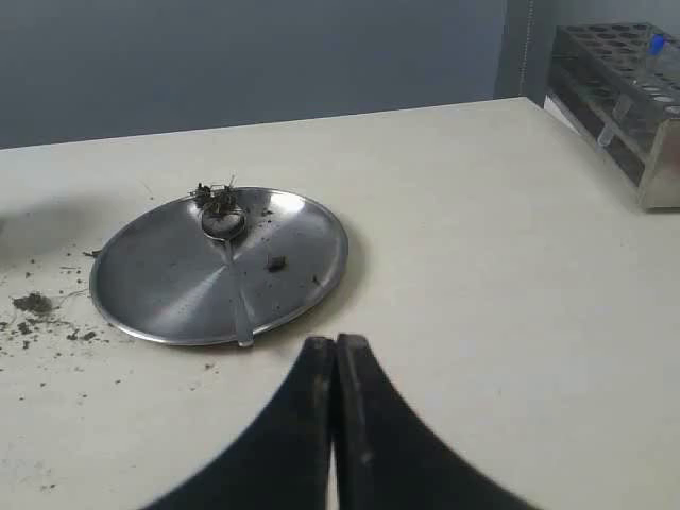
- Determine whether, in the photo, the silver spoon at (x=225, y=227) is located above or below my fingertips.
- Above
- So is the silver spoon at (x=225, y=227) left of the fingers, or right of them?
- Left
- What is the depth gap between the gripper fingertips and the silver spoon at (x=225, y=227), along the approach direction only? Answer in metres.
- About 0.332 m
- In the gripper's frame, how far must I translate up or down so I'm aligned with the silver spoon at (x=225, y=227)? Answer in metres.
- Down by 0.084 m
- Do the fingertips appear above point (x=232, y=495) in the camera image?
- Yes
